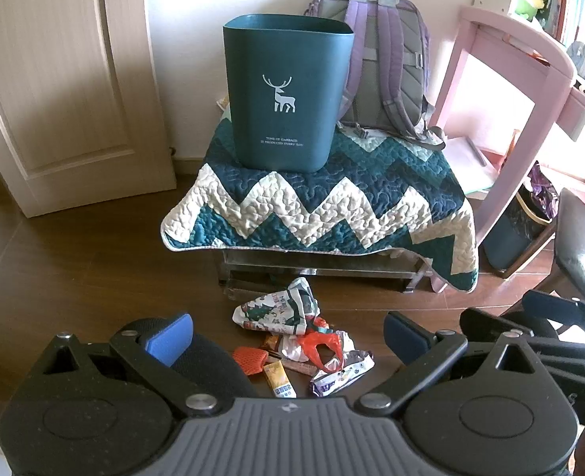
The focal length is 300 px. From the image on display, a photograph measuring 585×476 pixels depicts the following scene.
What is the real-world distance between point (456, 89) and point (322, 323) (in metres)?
0.821

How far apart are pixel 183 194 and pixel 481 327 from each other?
3.610 feet

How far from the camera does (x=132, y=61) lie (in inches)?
26.16

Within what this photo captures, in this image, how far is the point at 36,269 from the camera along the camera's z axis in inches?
31.95

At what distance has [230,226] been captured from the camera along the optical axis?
633 mm

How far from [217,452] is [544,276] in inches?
57.52

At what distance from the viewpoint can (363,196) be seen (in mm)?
570

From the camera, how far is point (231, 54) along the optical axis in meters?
0.408

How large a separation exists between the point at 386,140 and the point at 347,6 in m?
0.381

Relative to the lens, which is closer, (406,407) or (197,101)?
(406,407)

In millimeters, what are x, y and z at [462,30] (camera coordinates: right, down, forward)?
(503, -620, 617)

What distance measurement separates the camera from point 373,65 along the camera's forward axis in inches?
25.50

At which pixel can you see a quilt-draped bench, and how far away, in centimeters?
(323, 208), 58.4 centimeters

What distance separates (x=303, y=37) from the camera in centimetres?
37.1

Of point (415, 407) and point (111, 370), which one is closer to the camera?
point (415, 407)

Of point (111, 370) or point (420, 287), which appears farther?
point (420, 287)

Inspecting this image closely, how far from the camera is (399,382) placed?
6.7cm

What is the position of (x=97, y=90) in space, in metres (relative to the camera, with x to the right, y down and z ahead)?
(-0.600, -0.459, 0.695)
